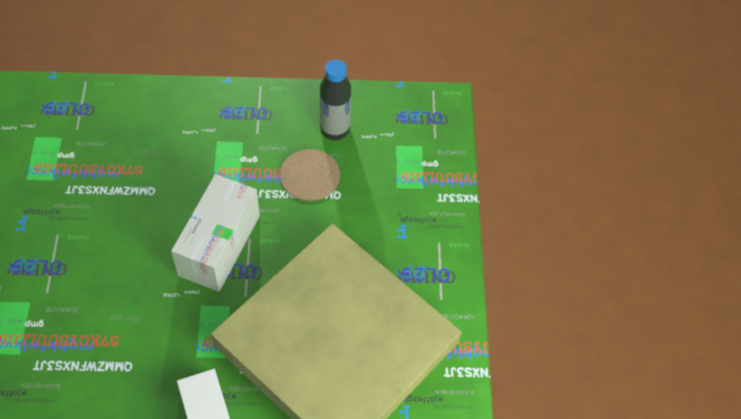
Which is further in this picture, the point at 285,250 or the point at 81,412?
the point at 285,250

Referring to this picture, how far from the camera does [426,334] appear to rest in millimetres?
1305

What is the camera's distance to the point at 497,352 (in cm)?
224.4

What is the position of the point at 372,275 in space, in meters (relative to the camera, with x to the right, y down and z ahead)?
(0.003, 0.090, 1.345)

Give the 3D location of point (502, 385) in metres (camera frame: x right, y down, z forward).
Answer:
(0.298, 0.396, 2.205)

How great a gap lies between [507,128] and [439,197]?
114.3 cm

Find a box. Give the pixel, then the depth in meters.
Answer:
[216,232], 1.329 meters

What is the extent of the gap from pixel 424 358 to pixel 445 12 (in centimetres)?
164.7

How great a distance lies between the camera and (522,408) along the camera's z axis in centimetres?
217.9

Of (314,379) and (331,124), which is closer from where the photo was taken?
(314,379)

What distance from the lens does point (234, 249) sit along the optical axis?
136.7 centimetres

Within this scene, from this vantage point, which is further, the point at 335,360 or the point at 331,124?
the point at 331,124

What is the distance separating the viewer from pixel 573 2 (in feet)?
9.145

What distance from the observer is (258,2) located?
2.740 metres

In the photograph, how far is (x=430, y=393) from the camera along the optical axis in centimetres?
130.7

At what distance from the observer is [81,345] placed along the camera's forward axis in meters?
1.321

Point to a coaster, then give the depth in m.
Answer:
(309, 175), 1.466 m

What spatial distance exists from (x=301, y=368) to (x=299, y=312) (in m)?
0.079

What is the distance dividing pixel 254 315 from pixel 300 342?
0.238 ft
